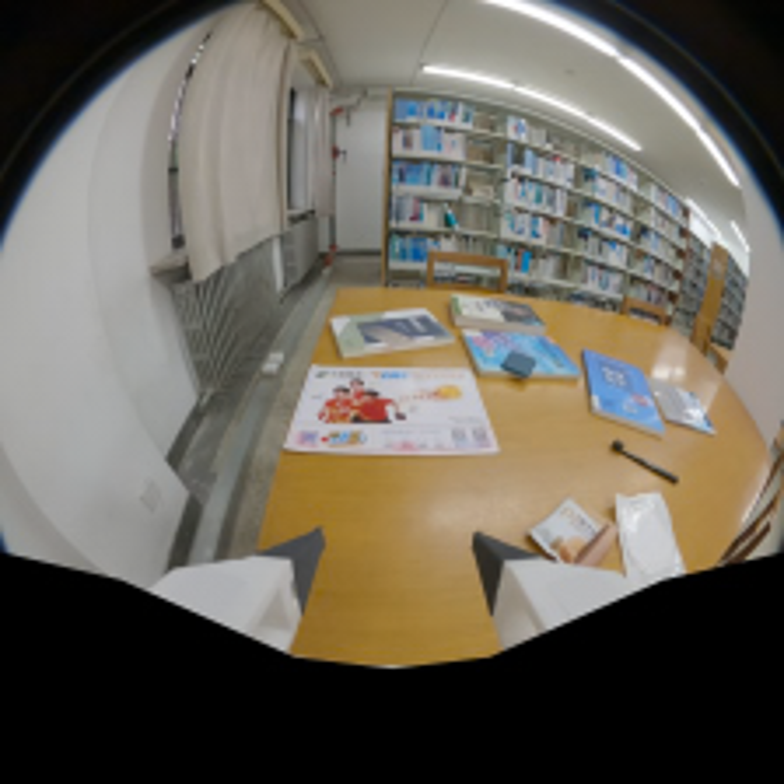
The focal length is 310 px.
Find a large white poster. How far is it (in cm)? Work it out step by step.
Pixel: (341, 411)
Opposite edges: (299, 411), (484, 411)
Apparent size = 484 - 299 = 185 px
Actual size ≈ 31.6 cm
Distance = focal length · actual size / apparent size = 310 · 31.6 / 185 = 53.0 cm
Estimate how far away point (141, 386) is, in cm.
98.8
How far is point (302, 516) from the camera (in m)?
0.342
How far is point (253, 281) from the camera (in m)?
1.923
